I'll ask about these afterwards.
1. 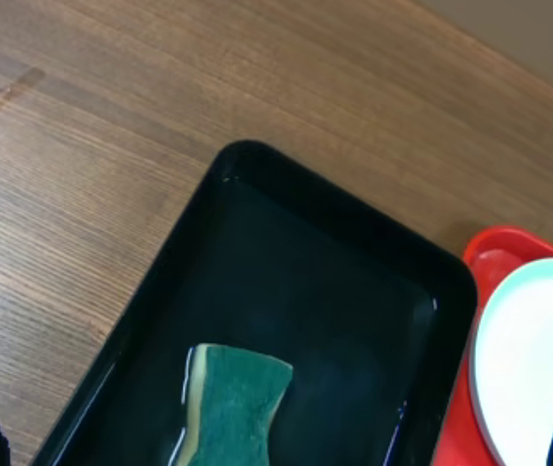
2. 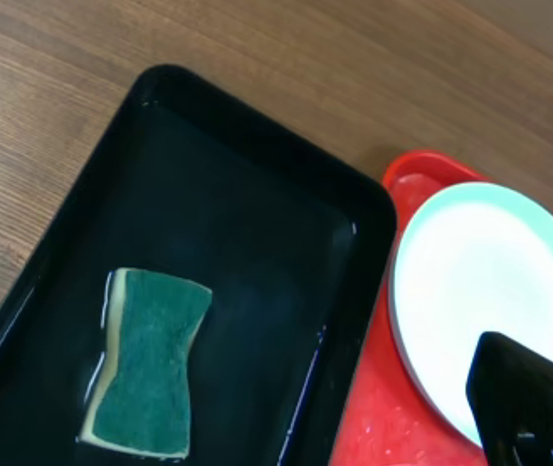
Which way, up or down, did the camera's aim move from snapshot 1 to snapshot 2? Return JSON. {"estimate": "down"}
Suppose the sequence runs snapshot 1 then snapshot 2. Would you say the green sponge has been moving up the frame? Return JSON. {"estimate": "yes"}
